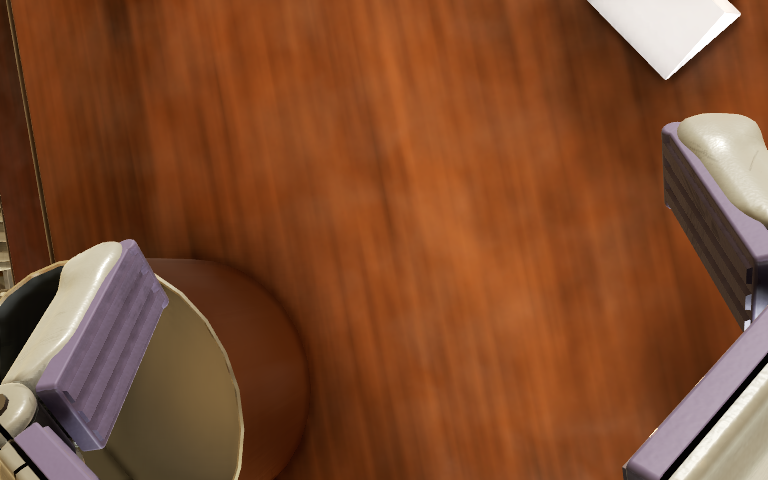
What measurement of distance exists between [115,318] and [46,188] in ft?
1.728

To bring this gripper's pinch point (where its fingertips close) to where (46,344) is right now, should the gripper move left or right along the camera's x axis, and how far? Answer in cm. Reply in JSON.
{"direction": "left", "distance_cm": 5.3}

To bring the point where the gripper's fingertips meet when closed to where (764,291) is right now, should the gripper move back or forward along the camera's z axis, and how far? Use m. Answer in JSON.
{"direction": "back", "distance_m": 0.039}

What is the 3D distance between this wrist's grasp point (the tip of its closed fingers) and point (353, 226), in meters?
0.395

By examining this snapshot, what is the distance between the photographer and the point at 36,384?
10.8 centimetres

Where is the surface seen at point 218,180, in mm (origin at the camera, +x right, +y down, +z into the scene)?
(-125, -45, 551)

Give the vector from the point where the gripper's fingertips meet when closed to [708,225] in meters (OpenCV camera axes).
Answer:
(0.045, 0.002, -0.026)

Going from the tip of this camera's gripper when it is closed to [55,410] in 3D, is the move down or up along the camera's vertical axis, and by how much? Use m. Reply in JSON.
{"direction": "down", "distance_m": 0.029}

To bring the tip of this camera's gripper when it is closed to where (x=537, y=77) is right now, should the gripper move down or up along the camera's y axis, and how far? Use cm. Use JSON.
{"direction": "up", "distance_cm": 10.5}

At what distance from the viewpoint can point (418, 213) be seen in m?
0.511

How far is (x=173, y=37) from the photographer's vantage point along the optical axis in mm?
561

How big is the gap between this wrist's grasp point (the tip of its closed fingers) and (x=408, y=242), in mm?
384

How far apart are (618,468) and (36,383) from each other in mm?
442

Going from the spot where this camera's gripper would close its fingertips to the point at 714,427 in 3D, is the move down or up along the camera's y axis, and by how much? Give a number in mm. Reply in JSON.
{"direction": "down", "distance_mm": 23}

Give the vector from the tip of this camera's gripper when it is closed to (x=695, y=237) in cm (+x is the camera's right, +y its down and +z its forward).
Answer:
(4.5, 0.4, -2.0)

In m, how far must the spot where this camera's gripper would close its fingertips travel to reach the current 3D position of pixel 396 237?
0.386

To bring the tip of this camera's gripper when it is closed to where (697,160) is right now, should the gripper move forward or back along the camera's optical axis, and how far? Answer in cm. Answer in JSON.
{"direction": "back", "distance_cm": 2.3}

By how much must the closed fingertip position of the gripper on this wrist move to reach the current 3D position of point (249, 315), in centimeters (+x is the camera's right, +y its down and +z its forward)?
(-9.0, 5.4, 34.7)

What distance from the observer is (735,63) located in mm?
458

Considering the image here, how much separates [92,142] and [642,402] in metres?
0.453
